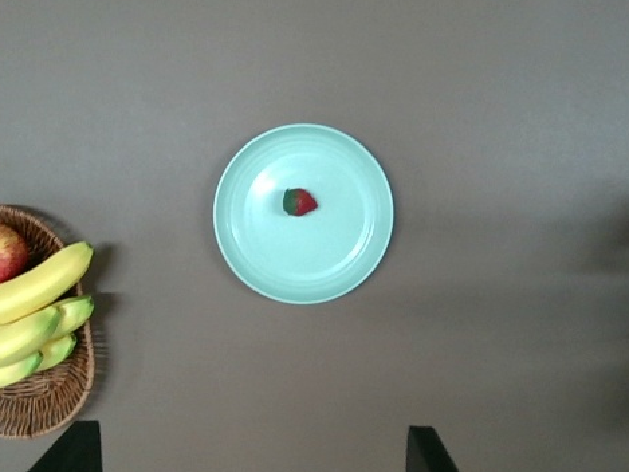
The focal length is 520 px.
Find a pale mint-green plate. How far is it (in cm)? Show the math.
Location: (307, 259)
Edge pixels: (213, 213), (392, 213)
Size in pixels = 392 - 213 = 179 px
True size ≈ 19.8 cm
Distance = focal length × true size / size in pixels = 520 × 19.8 / 179 = 57.5 cm
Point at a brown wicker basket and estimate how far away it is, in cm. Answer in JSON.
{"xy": [28, 408], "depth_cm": 62.8}
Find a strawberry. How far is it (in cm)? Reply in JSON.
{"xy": [299, 203], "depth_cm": 56.5}
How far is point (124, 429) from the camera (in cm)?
64.3
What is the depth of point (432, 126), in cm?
58.0
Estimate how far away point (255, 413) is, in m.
0.634
